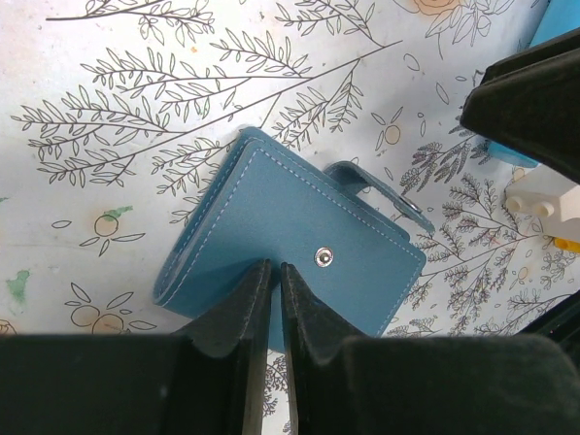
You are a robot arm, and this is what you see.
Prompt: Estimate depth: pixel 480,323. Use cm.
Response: roughly 24.8 centimetres

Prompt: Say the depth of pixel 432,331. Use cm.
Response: roughly 23.0 centimetres

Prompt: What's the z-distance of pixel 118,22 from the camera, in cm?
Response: roughly 12.6 centimetres

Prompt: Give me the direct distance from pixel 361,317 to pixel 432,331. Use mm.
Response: roughly 79 millimetres

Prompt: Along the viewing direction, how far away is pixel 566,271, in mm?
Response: roughly 277 millimetres

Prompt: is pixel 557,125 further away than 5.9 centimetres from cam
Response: yep

